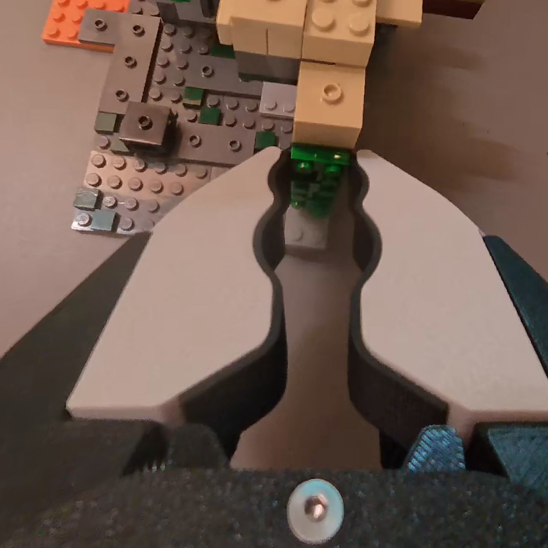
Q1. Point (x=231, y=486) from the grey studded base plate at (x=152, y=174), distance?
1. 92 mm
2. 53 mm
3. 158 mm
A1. 3

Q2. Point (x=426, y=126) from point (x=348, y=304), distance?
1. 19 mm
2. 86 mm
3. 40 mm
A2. 2

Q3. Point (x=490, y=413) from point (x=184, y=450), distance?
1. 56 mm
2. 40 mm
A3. 2

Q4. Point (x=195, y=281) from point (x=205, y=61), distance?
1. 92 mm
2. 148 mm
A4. 2

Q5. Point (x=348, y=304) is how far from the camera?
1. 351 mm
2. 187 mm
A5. 2

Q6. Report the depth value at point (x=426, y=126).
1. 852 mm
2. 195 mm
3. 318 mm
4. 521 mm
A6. 2

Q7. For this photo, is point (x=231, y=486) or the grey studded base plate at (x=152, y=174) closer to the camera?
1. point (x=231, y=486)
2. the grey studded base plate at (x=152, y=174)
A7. 1

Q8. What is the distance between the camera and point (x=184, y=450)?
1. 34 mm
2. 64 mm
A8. 2

